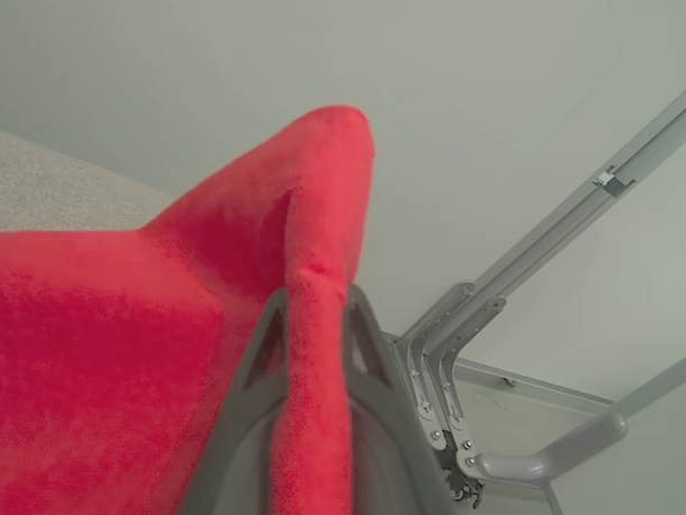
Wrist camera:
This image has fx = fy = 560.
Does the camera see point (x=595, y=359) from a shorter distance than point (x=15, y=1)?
No.
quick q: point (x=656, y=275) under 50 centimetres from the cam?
No.
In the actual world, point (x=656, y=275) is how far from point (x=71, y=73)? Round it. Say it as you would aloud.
Ninety-three centimetres.
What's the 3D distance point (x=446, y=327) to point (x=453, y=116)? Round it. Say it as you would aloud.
Forty centimetres.
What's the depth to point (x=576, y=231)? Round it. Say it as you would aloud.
Eighty-eight centimetres.
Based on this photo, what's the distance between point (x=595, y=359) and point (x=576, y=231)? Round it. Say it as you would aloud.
Thirty-six centimetres.
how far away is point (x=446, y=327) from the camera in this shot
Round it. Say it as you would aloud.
Ninety-eight centimetres.
